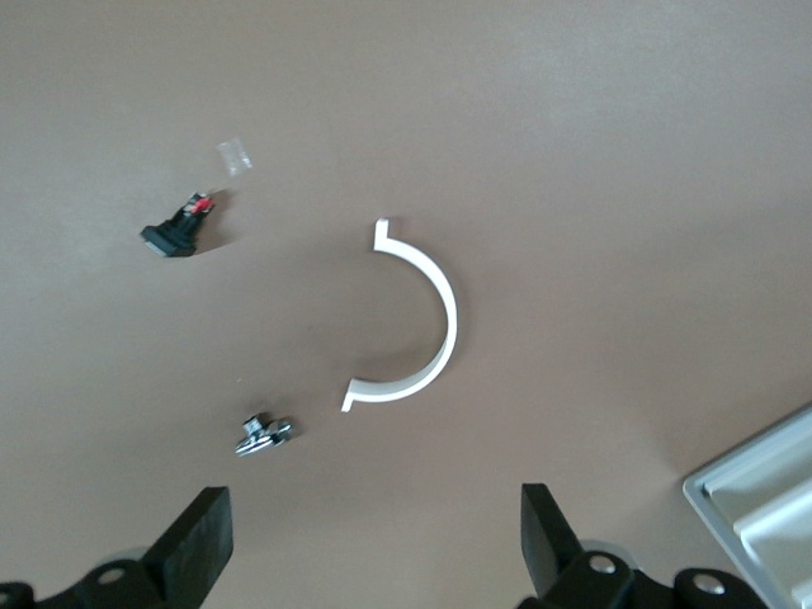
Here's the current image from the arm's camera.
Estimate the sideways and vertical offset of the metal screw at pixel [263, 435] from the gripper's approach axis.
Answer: Left by 0.146 metres / down by 0.102 metres.
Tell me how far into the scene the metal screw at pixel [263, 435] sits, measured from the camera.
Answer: 0.520 metres.
